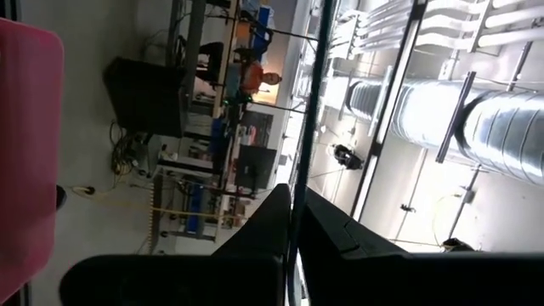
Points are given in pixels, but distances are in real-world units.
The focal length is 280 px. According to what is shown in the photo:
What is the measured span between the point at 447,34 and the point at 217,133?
2571mm

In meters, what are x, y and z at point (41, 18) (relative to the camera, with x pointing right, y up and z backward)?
(-1.155, 0.671, -1.380)

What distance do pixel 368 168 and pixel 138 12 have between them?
2.53 meters

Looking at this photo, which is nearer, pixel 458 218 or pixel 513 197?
pixel 513 197

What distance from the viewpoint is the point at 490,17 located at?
7.304 feet

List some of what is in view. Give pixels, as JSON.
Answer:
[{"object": "slim spoon handle", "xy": [303, 170]}]

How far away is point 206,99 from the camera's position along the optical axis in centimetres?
291.9

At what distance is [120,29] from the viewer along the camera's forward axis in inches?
85.09

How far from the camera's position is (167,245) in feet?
15.63

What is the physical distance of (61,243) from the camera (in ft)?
6.25

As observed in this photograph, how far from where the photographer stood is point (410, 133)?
8.888 ft

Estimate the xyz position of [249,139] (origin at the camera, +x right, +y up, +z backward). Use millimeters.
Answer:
(-381, 210, -5023)

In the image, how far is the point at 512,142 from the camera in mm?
1641

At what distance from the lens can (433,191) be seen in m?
2.97

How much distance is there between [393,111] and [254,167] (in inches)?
62.52

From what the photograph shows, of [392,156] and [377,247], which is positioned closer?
[377,247]

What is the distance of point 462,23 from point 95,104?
3.21m

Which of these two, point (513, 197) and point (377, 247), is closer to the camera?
point (377, 247)
